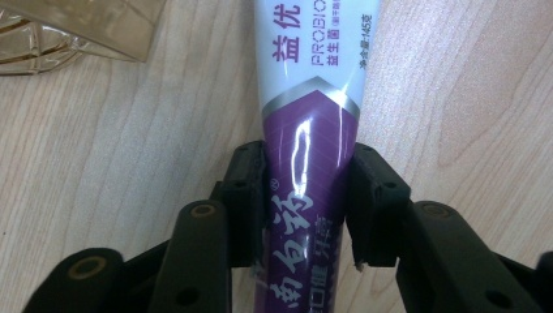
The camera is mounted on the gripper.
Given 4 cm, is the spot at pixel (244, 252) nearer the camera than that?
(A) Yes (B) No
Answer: B
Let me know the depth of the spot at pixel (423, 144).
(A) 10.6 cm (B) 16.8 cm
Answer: A
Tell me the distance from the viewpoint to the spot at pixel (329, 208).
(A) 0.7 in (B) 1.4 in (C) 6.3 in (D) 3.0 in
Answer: D
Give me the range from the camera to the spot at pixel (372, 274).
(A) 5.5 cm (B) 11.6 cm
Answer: B
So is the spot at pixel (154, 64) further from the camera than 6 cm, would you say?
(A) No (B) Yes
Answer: B
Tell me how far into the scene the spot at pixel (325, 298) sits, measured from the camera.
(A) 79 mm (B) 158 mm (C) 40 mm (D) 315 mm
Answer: A
